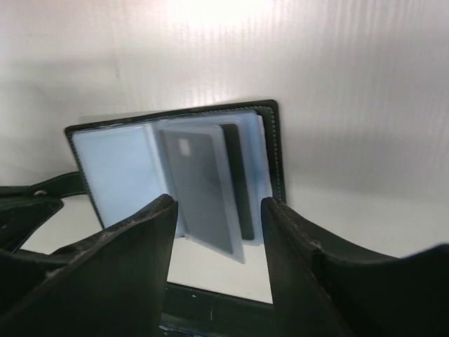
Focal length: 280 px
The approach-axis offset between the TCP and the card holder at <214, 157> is 1.4 inches.
